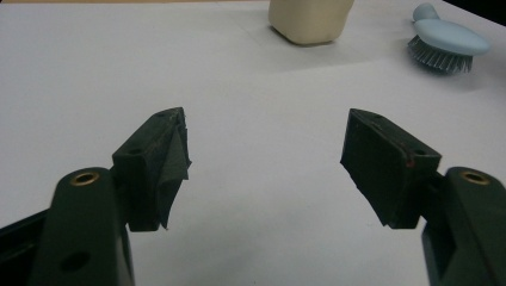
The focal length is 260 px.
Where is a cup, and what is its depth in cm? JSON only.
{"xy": [310, 18], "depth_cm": 29.2}
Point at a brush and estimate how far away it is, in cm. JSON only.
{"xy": [449, 36], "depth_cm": 29.0}
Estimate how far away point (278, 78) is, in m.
0.26
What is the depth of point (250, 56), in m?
0.29
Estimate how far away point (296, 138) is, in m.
0.20
